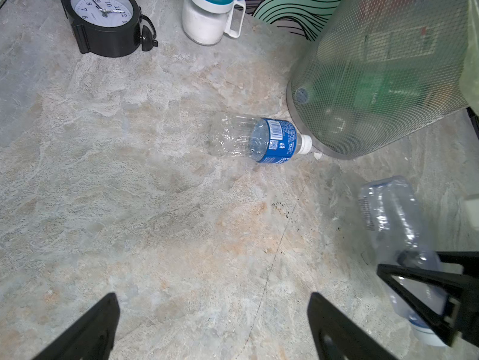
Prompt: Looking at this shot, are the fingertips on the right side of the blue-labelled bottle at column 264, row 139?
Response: Nope

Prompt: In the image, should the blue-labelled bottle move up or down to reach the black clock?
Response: Up

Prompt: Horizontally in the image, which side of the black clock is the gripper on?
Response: Right

